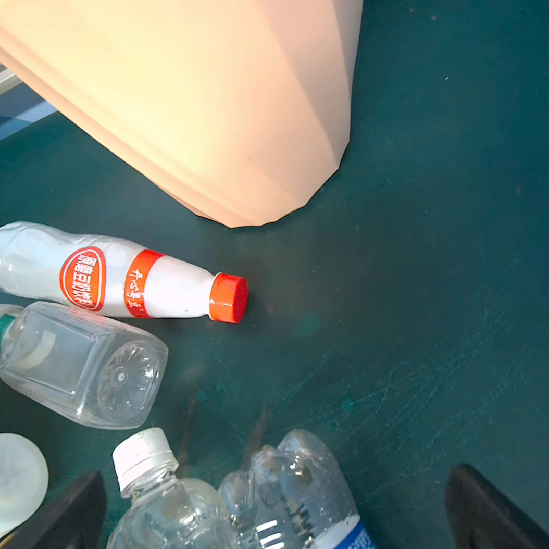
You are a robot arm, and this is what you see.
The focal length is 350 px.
camera range to the white bottle at pixel (x=94, y=272) = 0.238 m
gripper lateral delta to the white bottle at pixel (x=94, y=272) = left by 0.113 m
